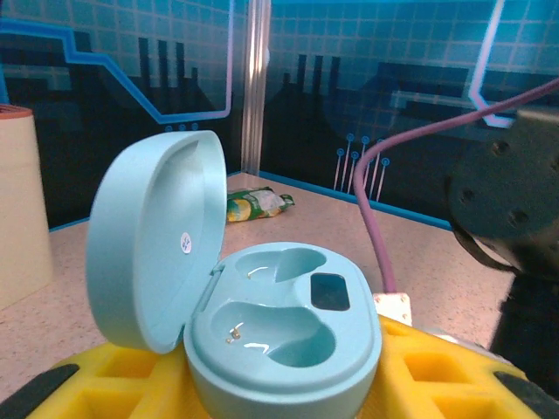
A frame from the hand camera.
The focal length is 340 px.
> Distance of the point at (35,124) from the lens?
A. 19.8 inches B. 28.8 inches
A
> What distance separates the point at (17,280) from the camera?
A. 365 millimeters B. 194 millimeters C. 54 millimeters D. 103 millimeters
A
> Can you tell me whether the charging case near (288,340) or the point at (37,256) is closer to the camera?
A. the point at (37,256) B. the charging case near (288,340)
B
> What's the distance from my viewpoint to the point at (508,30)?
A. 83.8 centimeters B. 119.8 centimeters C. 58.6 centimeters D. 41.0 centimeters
C
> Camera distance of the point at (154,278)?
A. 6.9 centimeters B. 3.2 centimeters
A
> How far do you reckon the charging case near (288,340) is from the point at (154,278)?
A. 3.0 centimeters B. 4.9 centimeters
A
